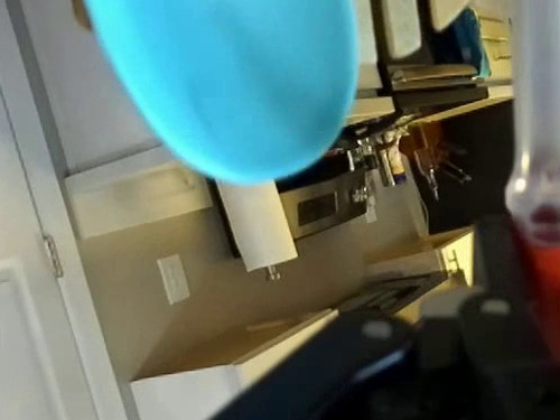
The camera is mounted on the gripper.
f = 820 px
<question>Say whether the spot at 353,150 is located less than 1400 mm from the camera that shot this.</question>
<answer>nope</answer>
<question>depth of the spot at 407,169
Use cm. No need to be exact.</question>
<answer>around 359 cm</answer>
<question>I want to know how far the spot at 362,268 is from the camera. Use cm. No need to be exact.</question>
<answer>around 322 cm</answer>
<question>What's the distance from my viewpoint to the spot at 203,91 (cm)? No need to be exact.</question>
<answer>around 15 cm</answer>
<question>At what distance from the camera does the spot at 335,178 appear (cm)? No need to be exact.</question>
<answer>around 306 cm</answer>
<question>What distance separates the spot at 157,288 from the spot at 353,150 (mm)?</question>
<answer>around 1012 mm</answer>
